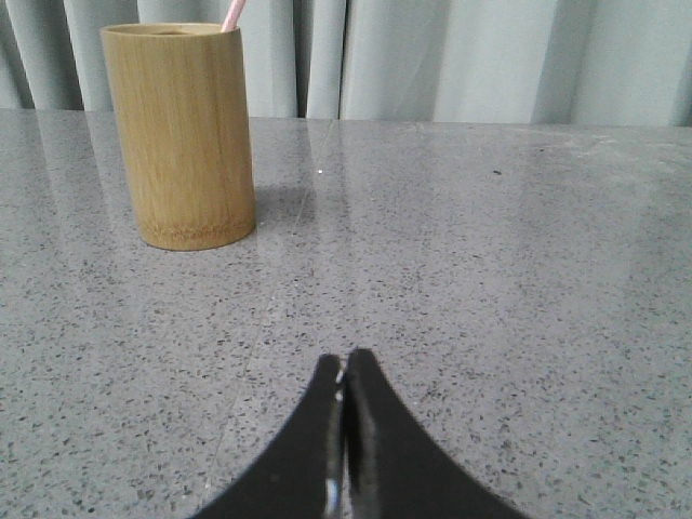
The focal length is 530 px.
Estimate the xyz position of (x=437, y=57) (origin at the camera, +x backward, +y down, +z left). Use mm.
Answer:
(-665, -235, -118)

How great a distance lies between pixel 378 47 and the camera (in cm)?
63.2

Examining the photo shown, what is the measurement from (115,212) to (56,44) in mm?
406

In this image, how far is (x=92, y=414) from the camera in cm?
21.5

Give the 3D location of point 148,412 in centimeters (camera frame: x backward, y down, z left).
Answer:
(-21.6, 6.7, 7.8)

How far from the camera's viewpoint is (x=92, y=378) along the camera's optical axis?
0.764 ft

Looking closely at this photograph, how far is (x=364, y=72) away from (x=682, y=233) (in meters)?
0.39

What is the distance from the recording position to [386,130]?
616mm

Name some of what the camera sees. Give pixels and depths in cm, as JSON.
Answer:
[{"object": "bamboo cylinder", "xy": [183, 134], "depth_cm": 30.4}]

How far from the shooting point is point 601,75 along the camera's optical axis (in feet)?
2.16

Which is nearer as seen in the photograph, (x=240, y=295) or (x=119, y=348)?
(x=119, y=348)

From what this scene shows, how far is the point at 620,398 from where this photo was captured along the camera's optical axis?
22.7 cm

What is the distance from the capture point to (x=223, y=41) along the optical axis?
0.30m

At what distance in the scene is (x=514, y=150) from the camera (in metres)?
0.55

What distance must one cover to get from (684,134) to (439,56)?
11.70 inches

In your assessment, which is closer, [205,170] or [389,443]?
[389,443]

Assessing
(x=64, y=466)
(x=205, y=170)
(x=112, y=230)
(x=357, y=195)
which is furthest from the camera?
(x=357, y=195)

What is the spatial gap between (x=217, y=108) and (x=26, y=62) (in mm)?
497
